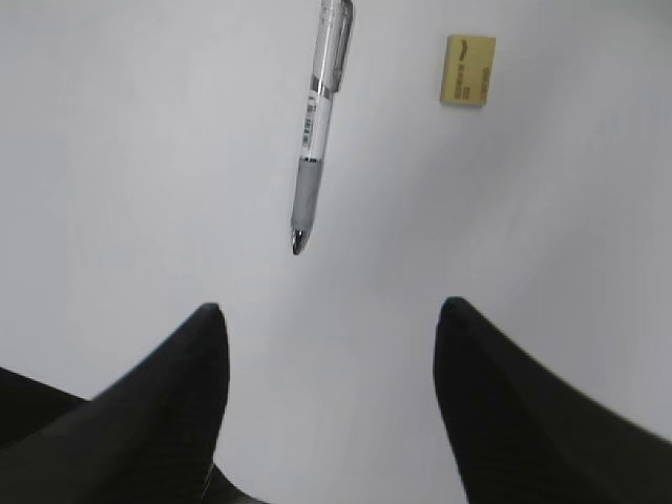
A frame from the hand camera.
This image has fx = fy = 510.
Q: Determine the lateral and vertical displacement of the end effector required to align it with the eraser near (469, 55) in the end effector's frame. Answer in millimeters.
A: Right 67 millimeters, up 49 millimeters.
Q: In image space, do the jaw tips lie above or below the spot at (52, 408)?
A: Above.
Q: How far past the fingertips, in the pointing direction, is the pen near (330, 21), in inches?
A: 6.1 inches.
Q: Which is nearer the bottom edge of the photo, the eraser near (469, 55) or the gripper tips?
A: The gripper tips.
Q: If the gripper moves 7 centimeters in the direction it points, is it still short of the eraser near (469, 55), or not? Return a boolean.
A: True
